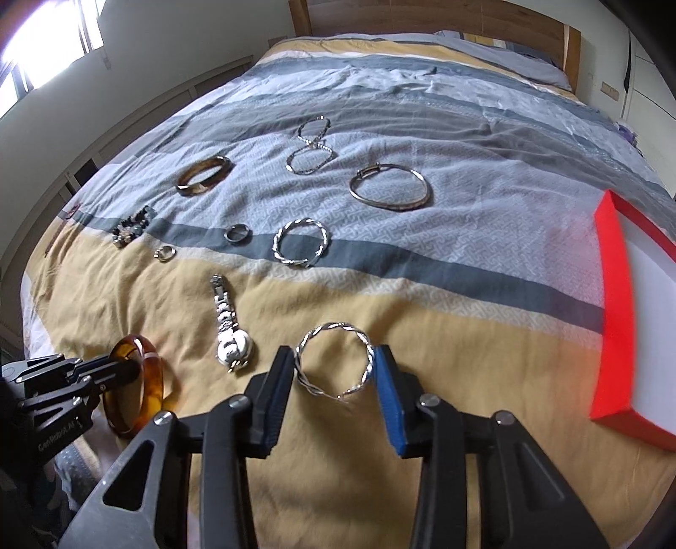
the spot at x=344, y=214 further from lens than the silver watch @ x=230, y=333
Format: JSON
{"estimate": true}
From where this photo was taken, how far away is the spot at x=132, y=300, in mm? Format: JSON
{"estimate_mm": 171}
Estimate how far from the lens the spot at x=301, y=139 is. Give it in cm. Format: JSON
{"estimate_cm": 28.4}
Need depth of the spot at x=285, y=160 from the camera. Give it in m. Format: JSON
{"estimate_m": 0.256}
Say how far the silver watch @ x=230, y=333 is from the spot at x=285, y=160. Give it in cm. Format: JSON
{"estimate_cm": 19.7}
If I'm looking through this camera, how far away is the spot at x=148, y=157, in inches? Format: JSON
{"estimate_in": 15.0}
